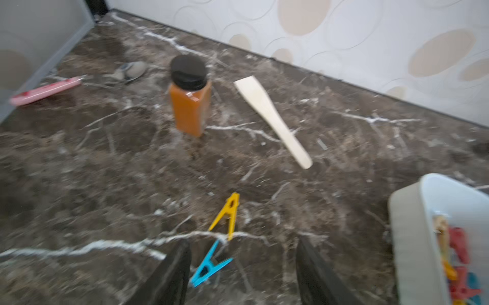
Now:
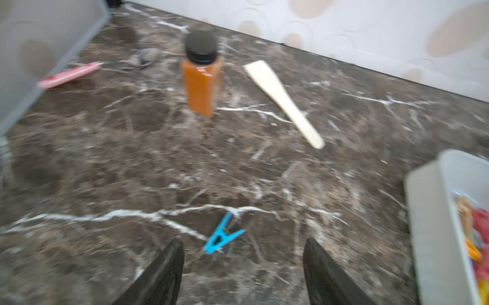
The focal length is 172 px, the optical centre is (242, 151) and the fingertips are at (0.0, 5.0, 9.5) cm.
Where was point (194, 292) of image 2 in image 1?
out of view
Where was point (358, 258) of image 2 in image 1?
[344, 281]
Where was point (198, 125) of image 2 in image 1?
[186, 145]
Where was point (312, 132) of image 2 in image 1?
[300, 151]
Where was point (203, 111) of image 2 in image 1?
[191, 131]
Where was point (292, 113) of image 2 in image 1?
[281, 132]
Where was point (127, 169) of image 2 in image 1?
[108, 195]
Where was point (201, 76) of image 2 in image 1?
[189, 101]
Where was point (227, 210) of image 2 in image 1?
[215, 237]
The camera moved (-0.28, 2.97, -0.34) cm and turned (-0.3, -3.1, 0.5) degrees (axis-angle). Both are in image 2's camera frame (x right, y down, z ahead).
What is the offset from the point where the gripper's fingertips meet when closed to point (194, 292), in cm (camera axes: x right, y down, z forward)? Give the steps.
Match in image 1: out of view, so can't triangulate
Depth by eye: about 18.7 cm
Right of the camera: about -5.2 cm
Down from the camera: about 14.4 cm
From the fingertips = (right, down, depth) - fingertips = (-5.2, 14.4, 18.7) - (0.0, 5.0, 9.5) = (-5.2, 9.4, 9.2) cm
Between the fingers? no
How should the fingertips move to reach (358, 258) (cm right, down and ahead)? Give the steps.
Match in image 1: (344, 281)
Lens distortion: small
Without the rotation = (344, 281) rotated by (0.3, 3.1, -0.5) degrees = (358, 283)
Parallax in y = 283 - 258 = 25 px
Pixels from centre = 283 - 151 = 132 px
Depth = (focal length * move down - pixels from centre * move ahead) / parallax = (172 * 2.97 - 132 * (-0.34)) / 25 = (510.84 - (-44.88)) / 25 = 555.72 / 25 = 22.2 cm
Right of the camera: about 15.1 cm
Down from the camera: about 13.0 cm
From the fingertips = (right, down, depth) - fingertips = (15.1, 13.0, 22.2) - (0.0, 5.0, 9.5) = (15.1, 8.0, 12.7) cm
Between the fingers? no
